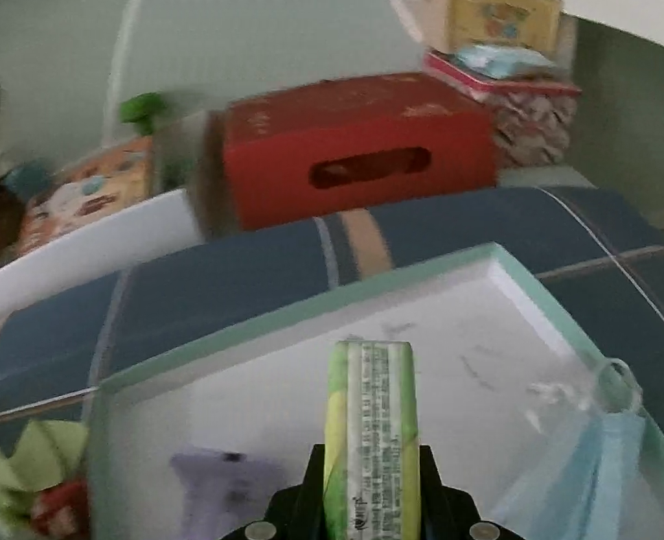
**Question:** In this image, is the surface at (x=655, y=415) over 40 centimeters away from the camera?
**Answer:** No

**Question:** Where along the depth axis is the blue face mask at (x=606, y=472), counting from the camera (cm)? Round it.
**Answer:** The blue face mask at (x=606, y=472) is at a depth of 14 centimeters.

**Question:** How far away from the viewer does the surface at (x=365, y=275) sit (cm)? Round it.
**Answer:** Measured from the camera, the surface at (x=365, y=275) is 31 centimeters away.

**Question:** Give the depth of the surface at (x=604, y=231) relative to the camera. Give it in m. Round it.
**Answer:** The camera is separated from the surface at (x=604, y=231) by 0.31 meters.

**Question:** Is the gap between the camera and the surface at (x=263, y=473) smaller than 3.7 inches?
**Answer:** No

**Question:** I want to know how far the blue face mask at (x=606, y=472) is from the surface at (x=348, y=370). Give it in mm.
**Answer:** Taking depth into account, the blue face mask at (x=606, y=472) and the surface at (x=348, y=370) are 150 millimeters apart.

